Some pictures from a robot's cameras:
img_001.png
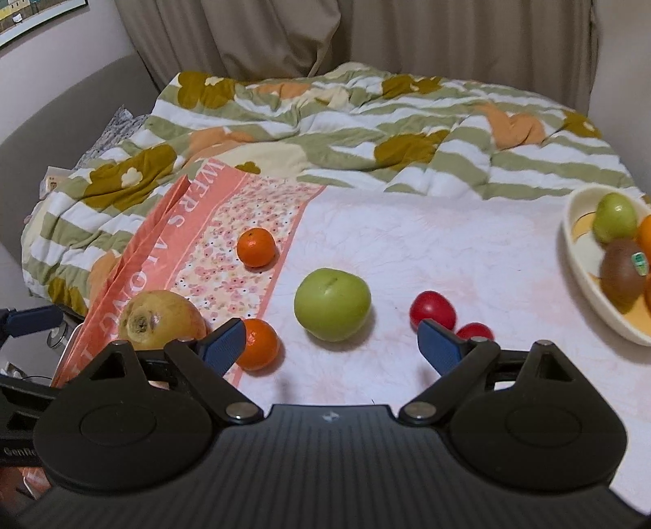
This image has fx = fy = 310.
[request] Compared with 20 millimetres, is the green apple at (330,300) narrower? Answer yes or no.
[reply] No
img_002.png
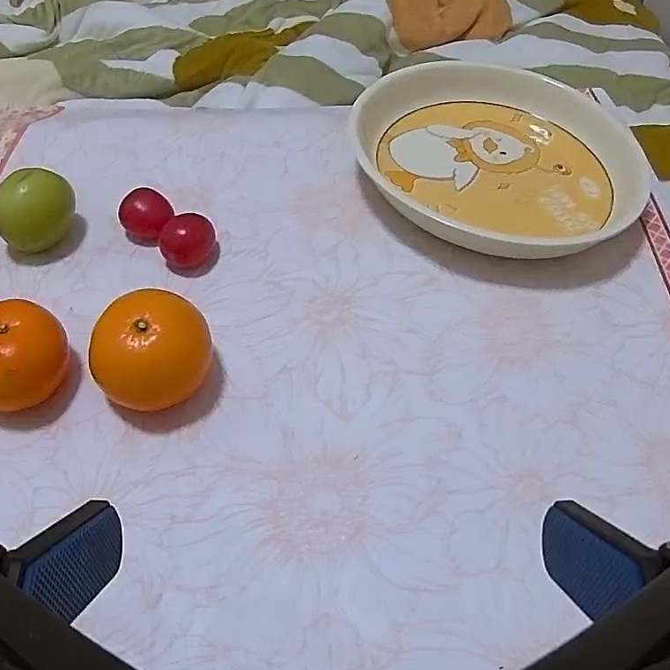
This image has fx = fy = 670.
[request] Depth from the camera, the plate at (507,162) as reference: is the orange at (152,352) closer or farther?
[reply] Closer
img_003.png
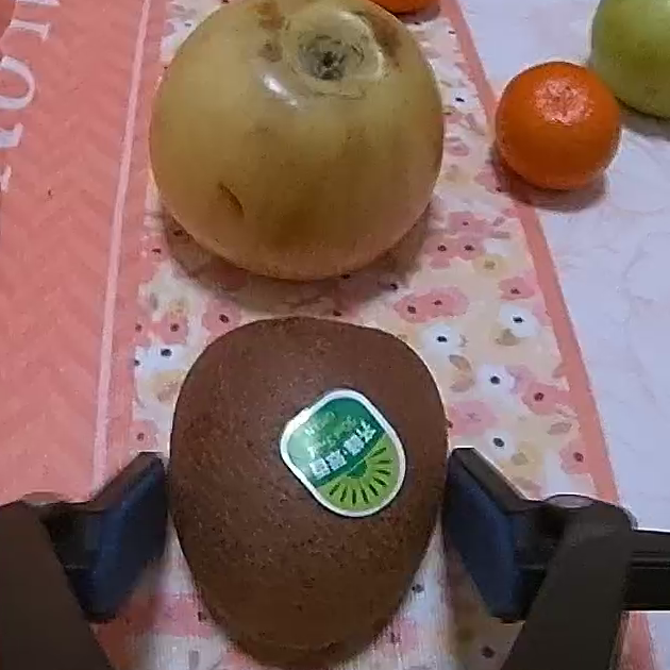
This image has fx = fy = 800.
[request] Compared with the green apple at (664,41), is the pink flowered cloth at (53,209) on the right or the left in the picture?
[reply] Left
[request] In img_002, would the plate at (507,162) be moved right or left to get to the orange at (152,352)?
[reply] Left
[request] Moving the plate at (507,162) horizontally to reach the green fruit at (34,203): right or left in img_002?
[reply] Left
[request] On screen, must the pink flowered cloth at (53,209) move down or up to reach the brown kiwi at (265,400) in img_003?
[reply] Down
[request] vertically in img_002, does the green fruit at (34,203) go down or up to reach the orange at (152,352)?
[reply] Down
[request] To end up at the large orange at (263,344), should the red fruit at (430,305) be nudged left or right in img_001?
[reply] Left
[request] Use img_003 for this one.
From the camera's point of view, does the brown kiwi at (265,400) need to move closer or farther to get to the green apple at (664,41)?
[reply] Farther
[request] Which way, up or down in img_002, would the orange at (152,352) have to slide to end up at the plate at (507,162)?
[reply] Up
